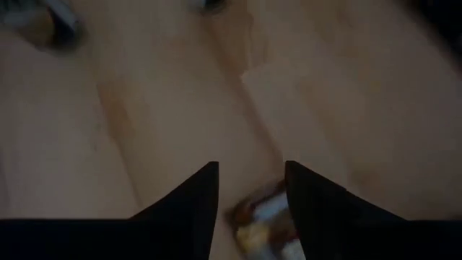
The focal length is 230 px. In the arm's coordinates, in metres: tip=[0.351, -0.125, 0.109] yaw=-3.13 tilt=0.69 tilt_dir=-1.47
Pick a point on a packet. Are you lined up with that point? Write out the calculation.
Packet: at (263, 216)
Where the gripper would land if it went straight down: (253, 192)
Offset right in the image ≈ 0.007 m
Offset up in the image ≈ -0.020 m
Image right, in the arm's axes = (cos(yaw), sin(yaw)) = (cos(-3.13), sin(-3.13)) = (-1.000, -0.012)
Image up, in the arm's axes = (-sin(yaw), cos(yaw)) = (0.012, -1.000)
Move = offset right * image right + offset up * image up = 0.007 * (-1.000, -0.012) + (-0.020) * (0.012, -1.000) = (-0.007, 0.020) m
New position = tip + move = (0.351, -0.125) + (-0.007, 0.020) = (0.344, -0.105) m
Length of the move = sqrt((-0.007)^2 + 0.020^2) = 0.021 m
Lined up (within 0.02 m)? 0.021 >= 0.02, so no
